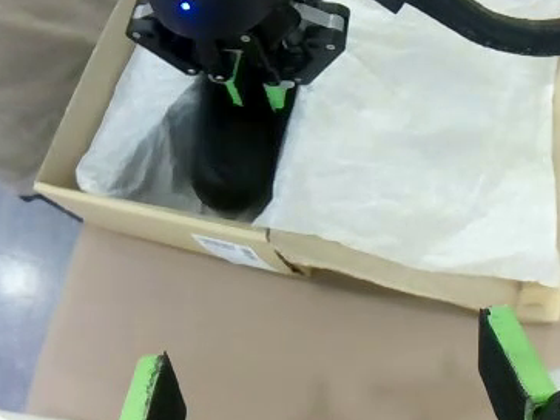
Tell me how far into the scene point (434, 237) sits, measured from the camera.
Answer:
That's 0.401 meters.
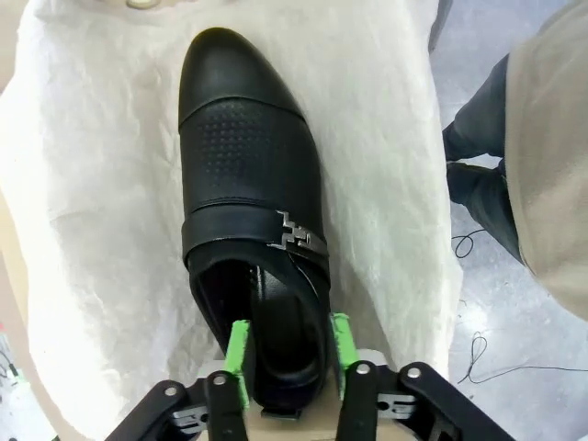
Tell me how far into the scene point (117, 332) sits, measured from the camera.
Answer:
That's 0.197 meters.
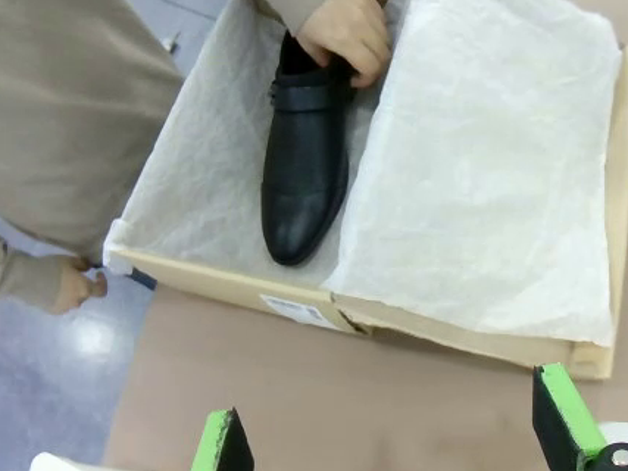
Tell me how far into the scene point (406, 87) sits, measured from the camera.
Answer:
That's 0.418 meters.
